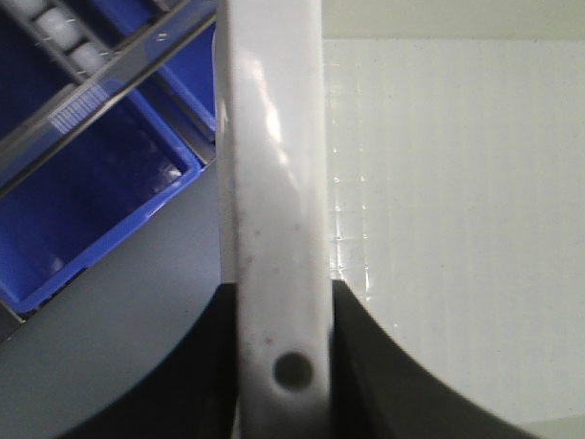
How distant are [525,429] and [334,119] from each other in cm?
23.8

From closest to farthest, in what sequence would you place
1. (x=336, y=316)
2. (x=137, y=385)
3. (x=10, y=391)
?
(x=137, y=385) → (x=336, y=316) → (x=10, y=391)

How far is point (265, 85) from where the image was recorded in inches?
3.37

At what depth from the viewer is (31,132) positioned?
1.301 feet

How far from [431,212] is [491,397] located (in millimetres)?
124

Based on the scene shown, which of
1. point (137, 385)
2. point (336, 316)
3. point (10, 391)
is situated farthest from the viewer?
point (10, 391)

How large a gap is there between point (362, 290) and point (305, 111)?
0.224 m

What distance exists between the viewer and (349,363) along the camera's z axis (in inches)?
3.46

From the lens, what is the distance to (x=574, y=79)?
0.323 m

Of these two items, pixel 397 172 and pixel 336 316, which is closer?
pixel 336 316

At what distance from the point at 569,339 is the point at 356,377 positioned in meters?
0.297

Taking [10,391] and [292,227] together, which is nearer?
[292,227]

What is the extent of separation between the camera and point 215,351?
0.282 feet

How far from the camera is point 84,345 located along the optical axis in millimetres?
1022

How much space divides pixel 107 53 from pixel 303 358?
383 mm

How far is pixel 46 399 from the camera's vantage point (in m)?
1.023

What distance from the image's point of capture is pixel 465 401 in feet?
0.231

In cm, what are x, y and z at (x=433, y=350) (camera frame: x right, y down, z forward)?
(8.9, 8.3, 30.6)

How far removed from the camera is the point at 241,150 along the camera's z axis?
0.084 m

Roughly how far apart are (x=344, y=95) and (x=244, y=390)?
24.3 centimetres

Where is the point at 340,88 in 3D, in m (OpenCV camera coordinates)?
(0.031, -0.083, 0.296)

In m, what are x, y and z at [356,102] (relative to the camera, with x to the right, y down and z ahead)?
(0.040, -0.074, 0.296)

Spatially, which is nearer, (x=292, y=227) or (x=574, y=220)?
(x=292, y=227)
